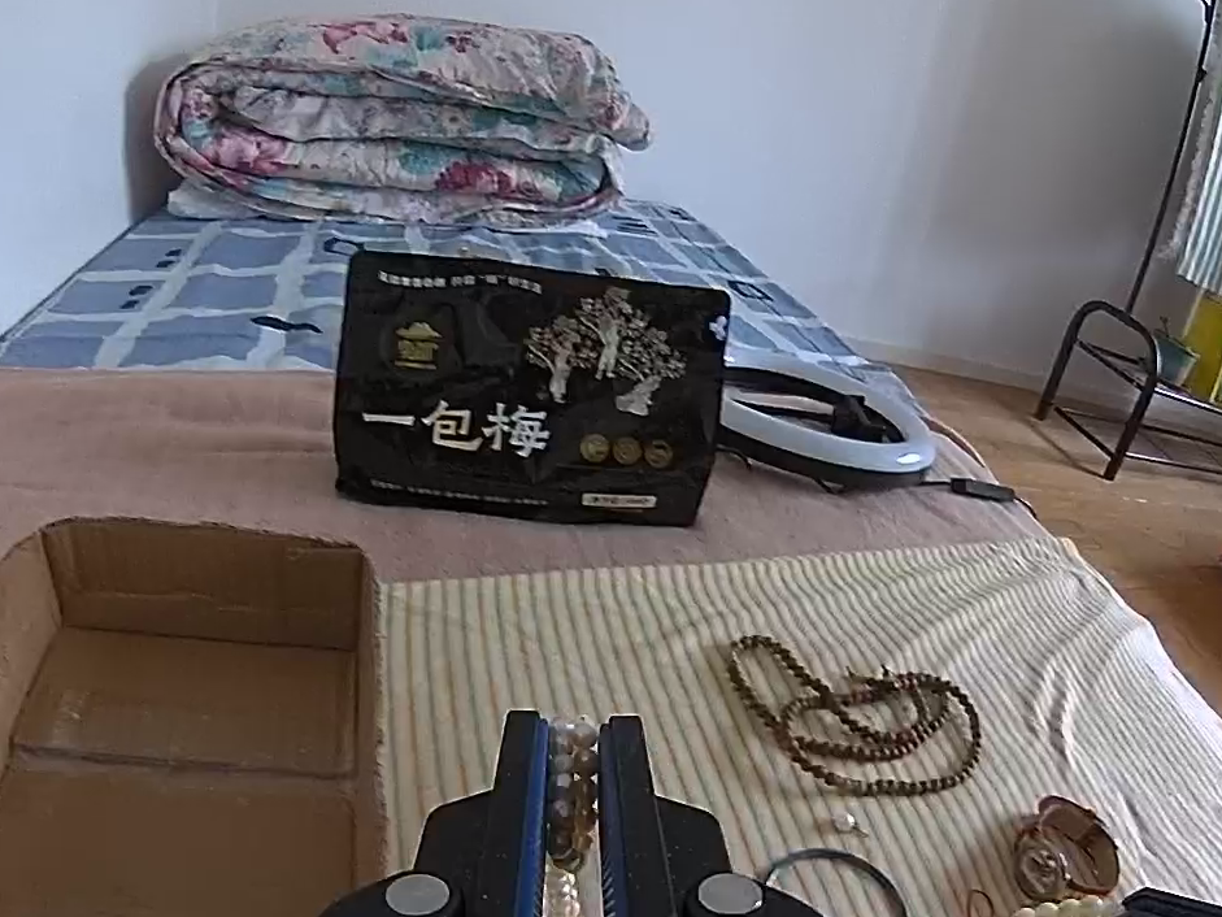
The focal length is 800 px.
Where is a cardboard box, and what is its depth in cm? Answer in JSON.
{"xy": [142, 738], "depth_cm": 29.3}
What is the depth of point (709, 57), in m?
1.478
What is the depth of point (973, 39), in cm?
149.4
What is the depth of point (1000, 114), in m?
1.616
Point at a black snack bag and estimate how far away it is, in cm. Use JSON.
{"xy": [495, 386], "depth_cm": 47.3}
